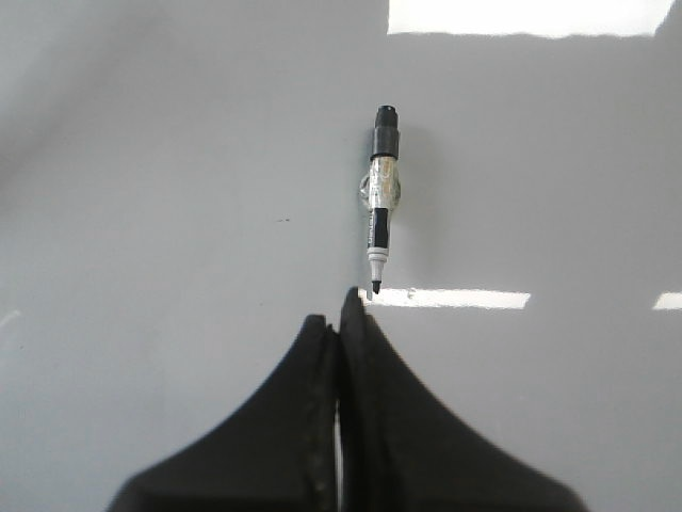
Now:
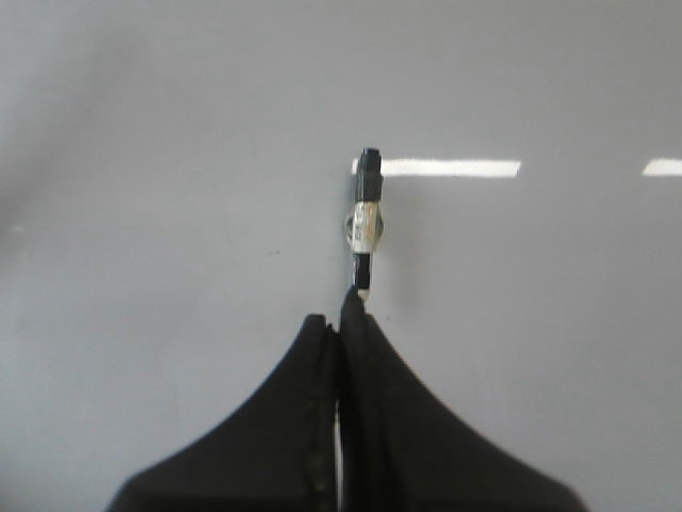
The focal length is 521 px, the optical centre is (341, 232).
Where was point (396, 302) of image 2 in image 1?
[418, 274]
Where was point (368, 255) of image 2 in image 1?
[386, 212]
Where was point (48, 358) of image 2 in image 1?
[22, 332]
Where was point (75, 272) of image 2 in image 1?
[67, 235]
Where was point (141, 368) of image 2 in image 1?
[126, 345]
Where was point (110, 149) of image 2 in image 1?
[121, 113]
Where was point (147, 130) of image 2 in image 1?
[161, 96]
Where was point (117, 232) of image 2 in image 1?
[119, 194]
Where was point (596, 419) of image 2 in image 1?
[660, 418]
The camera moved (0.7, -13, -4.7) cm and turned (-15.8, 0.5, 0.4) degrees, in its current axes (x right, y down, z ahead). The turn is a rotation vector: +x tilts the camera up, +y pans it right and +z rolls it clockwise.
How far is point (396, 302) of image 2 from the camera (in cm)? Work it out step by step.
In image 1: (418, 274)
Lens distortion: small
With the camera's turn undone = (418, 274) rotated by (15.8, -0.5, -0.4) degrees = (414, 128)
Shift in y = 128 − 302 = -174 px
Pixels from centre = 128 − 232 = -104 px
Depth = (focal length × move down − pixels from centre × move ahead) / shift = (521 × (-13) − (-104) × (-4.7)) / (-174) = (-6773 − 488.8) / (-174) = -7261.8 / (-174) = 41.7 cm
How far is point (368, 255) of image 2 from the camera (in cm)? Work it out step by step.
In image 1: (386, 212)
Lens distortion: small
With the camera's turn undone = (386, 212) rotated by (15.8, -0.5, -0.4) degrees = (383, 62)
Shift in y = 62 − 255 = -193 px
Pixels from centre = 62 − 232 = -170 px
Depth = (focal length × move down − pixels from centre × move ahead) / shift = (521 × (-13) − (-170) × (-4.7)) / (-193) = (-6773 − 799) / (-193) = -7572 / (-193) = 39.2 cm
